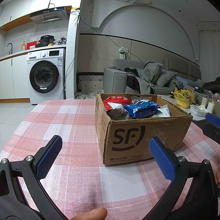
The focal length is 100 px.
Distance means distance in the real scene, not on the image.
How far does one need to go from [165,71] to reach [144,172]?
9.069ft

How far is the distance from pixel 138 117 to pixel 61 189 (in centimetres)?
24.9

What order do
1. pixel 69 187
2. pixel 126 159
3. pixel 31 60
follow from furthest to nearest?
pixel 31 60, pixel 126 159, pixel 69 187

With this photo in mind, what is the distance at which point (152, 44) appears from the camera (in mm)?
2360

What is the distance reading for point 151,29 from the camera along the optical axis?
215.5 centimetres

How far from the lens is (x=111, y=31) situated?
1.998 metres

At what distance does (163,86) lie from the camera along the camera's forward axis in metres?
2.339

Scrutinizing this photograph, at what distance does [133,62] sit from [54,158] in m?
2.722

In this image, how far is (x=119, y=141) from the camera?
8.04 inches

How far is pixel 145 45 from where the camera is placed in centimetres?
232.9

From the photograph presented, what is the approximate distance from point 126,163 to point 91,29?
104.63 inches

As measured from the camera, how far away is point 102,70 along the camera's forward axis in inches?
92.64

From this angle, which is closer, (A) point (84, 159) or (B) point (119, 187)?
(B) point (119, 187)

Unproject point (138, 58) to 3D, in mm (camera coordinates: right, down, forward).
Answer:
(765, -1342, 2450)

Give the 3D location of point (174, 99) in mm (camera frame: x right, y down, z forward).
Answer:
(1017, -156, 1417)

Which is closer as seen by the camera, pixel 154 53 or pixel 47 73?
pixel 47 73

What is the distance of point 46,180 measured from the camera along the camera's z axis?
0.165 metres
